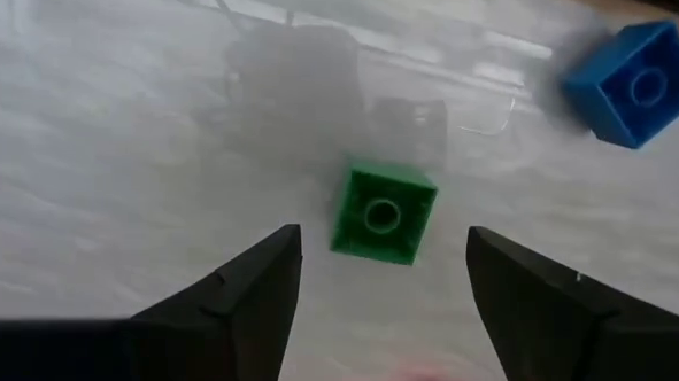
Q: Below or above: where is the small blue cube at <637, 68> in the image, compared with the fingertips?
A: In the image, the small blue cube at <637, 68> is above the fingertips.
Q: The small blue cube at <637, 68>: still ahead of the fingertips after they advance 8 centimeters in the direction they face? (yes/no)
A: no
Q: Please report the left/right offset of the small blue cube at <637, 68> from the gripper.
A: Should be 9.0 centimeters to the right.
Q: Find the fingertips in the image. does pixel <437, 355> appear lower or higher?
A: In the image, pixel <437, 355> appears lower than the fingertips.
